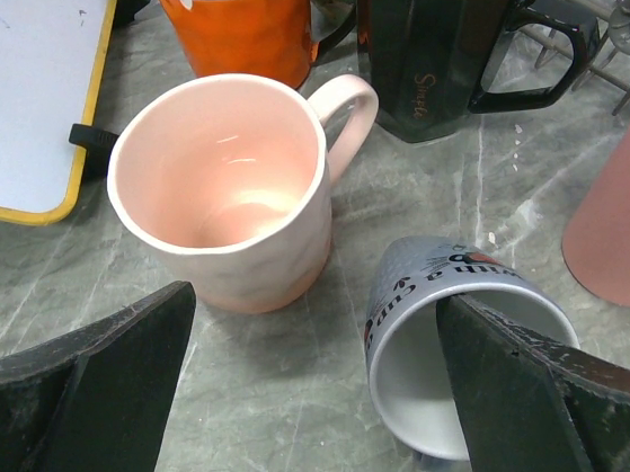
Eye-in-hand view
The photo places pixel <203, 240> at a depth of 249mm.
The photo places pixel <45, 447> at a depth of 72mm.
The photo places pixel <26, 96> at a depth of 261mm.
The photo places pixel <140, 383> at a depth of 105mm.
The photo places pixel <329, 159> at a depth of 244mm.
